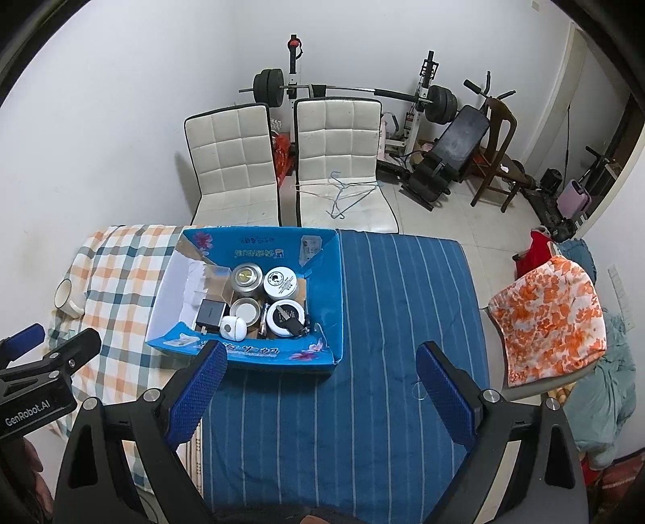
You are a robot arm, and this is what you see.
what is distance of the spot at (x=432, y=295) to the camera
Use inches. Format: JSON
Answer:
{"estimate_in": 21.3}
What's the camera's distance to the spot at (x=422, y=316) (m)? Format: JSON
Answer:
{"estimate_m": 0.514}
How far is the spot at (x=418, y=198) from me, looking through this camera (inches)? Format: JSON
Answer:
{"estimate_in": 69.6}
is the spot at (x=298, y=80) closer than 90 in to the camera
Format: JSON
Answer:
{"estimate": true}
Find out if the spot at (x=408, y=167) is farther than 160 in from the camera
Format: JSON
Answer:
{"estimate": false}
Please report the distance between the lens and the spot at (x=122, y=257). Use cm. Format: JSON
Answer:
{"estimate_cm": 55.8}
